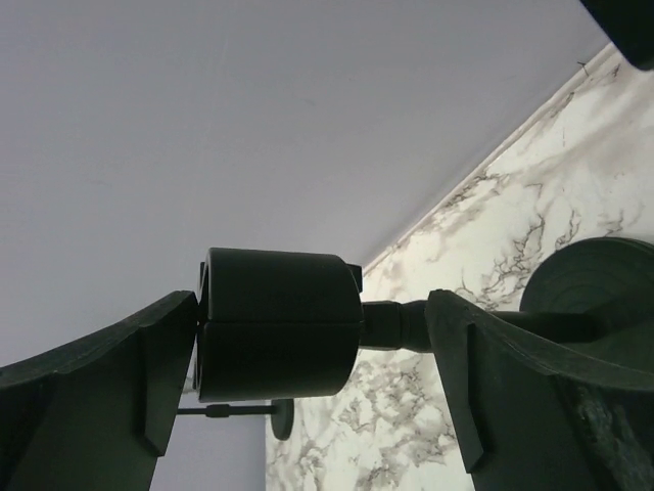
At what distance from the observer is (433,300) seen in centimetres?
14.2

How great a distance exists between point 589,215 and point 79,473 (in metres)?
0.294

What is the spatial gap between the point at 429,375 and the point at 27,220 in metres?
0.435

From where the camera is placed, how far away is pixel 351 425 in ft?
1.734

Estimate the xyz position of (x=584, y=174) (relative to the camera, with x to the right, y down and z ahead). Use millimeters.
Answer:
(172, -49, 268)

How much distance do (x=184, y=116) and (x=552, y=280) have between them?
0.287m

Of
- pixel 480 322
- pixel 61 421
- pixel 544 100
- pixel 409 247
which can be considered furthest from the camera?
pixel 409 247

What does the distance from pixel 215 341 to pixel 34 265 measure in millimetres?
496

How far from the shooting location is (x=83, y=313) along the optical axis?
63.1cm

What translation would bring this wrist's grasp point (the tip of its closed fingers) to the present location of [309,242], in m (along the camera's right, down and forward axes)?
(-0.019, -0.025, 0.345)

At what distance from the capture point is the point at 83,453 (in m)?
0.078

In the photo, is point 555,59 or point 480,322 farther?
point 555,59

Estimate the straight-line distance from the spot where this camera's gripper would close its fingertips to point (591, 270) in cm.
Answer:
18.3

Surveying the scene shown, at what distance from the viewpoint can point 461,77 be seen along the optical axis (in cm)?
29.2

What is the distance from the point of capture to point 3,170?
34.0 centimetres

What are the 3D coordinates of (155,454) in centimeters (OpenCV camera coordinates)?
(-4.8, 5.7, 11.0)

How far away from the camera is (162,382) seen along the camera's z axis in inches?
4.52

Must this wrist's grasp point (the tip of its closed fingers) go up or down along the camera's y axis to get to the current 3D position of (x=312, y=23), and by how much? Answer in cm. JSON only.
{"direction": "up", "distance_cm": 15.9}

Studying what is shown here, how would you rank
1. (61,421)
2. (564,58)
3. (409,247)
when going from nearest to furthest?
1. (61,421)
2. (564,58)
3. (409,247)

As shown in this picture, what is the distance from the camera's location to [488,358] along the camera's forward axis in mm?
92

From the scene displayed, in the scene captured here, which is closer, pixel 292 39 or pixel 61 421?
pixel 61 421

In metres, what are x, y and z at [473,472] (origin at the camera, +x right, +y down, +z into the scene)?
(0.038, 0.059, 0.104)

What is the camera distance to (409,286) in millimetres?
444

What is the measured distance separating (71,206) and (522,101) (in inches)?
16.51

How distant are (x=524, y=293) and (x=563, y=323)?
64 millimetres

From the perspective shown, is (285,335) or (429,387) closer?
(285,335)

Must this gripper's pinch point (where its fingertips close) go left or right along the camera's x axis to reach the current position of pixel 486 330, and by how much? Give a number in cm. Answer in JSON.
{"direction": "right", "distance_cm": 4.5}
